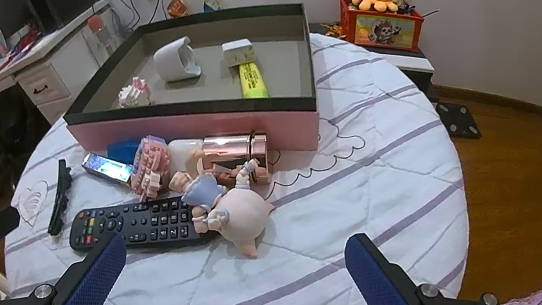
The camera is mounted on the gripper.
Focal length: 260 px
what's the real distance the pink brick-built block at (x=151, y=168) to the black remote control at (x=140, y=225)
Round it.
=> Close to 5 cm.
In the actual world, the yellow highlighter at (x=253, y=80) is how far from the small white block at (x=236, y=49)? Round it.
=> About 6 cm, straight-line.
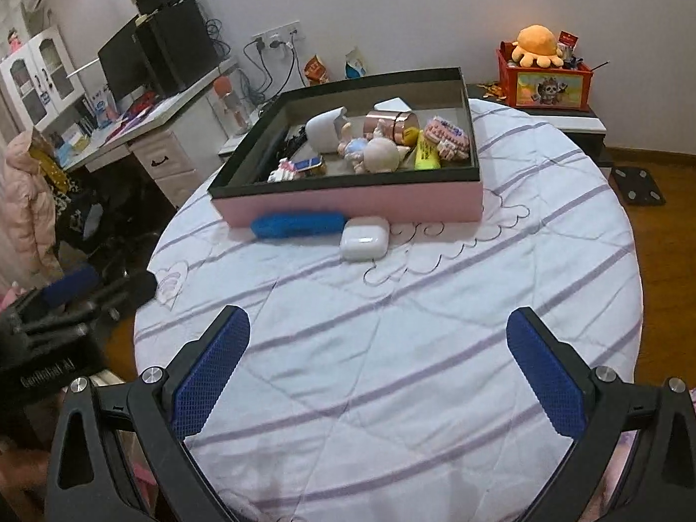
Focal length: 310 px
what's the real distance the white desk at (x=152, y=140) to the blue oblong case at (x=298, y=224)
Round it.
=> Close to 105 cm.
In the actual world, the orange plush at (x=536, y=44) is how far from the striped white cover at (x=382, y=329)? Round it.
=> About 104 cm, straight-line.
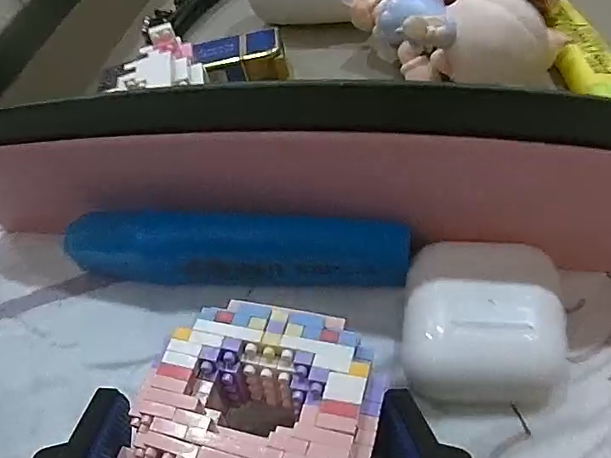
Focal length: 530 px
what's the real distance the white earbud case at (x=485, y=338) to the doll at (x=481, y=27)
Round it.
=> Close to 10 cm.
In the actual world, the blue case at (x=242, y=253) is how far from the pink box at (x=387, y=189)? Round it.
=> About 4 cm, straight-line.
